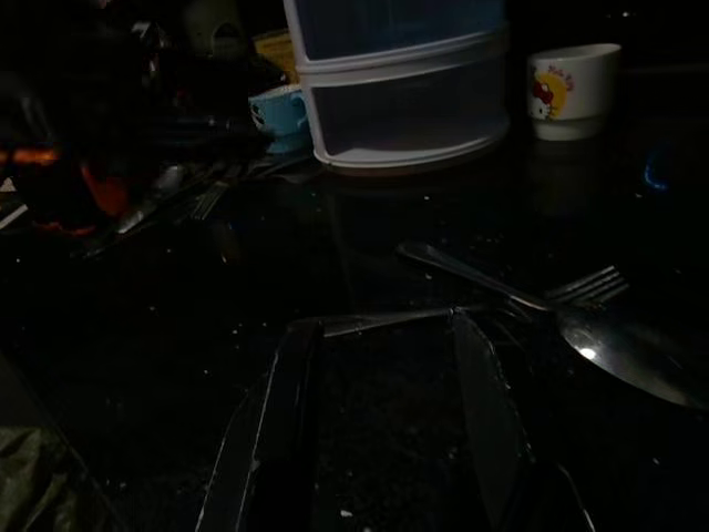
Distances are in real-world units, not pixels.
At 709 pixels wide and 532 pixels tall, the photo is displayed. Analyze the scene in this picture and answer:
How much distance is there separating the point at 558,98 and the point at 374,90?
0.622ft

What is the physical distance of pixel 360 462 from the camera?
0.180 metres

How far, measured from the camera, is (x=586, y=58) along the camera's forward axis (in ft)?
1.436

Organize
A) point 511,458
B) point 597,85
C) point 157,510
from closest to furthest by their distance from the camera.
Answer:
point 511,458, point 157,510, point 597,85

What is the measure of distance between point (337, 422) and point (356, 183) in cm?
33.3

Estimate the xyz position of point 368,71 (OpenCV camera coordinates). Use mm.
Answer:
(18, -180, 444)

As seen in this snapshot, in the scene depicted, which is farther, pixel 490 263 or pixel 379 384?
pixel 490 263

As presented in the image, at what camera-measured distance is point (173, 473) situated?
7.53 inches

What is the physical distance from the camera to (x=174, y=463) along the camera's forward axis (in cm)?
19.6

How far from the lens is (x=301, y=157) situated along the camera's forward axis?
61.0 cm

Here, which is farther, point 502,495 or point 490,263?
point 490,263

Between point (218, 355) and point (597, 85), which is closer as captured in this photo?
point (218, 355)

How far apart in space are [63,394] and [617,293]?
0.310 meters

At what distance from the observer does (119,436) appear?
0.710 ft

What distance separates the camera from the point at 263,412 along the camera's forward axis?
0.236 feet

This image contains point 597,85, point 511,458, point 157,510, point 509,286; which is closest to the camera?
point 511,458

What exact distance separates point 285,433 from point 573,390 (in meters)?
0.155

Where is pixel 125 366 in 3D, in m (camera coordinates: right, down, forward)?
(-0.133, 0.066, 0.266)

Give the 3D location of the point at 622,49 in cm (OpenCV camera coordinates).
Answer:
(30.2, -22.7, 49.7)

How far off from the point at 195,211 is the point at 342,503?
0.392 m

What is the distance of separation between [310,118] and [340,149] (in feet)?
0.157

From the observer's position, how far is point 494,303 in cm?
24.3

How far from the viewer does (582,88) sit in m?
0.448
